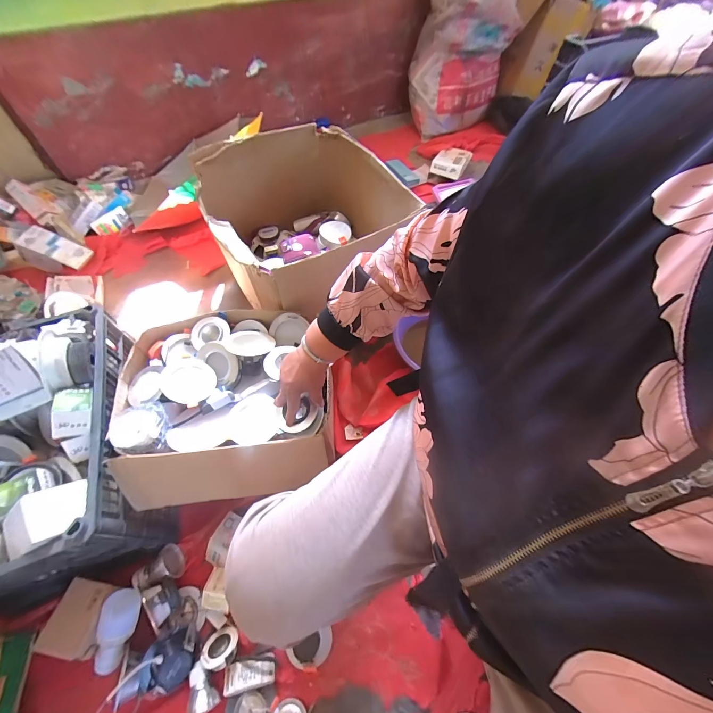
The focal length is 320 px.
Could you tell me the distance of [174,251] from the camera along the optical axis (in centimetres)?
122.0

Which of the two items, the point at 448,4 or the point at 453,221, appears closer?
the point at 453,221

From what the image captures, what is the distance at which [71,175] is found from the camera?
59.38 inches

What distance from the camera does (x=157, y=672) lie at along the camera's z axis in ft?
1.791

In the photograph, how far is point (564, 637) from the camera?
0.593 ft

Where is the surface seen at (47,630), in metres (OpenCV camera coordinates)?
(-0.509, 0.451, 0.525)

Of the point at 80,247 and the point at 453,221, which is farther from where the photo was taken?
the point at 80,247

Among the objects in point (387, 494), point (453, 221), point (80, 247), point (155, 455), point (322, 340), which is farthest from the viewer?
point (80, 247)

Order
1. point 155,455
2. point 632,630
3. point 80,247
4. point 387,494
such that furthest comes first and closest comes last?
point 80,247
point 155,455
point 387,494
point 632,630

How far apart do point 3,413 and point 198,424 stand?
1.064 feet

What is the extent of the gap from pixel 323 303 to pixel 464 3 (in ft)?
5.184

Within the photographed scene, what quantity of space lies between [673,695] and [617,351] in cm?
16.4

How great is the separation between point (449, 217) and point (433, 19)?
1.716m

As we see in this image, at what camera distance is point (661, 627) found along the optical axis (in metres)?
0.151

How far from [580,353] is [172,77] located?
6.749 feet

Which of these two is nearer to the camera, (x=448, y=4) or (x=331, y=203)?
(x=331, y=203)

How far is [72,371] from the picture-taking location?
1.906ft

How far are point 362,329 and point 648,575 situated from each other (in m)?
0.356

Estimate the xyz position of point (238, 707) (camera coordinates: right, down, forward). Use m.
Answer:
(-0.205, 0.611, 0.554)

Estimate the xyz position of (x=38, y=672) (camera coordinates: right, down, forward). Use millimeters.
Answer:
(-579, 576, 581)

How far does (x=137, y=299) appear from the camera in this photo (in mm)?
1122

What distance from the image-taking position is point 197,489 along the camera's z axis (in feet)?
1.891

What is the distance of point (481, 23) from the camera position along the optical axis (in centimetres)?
134.6
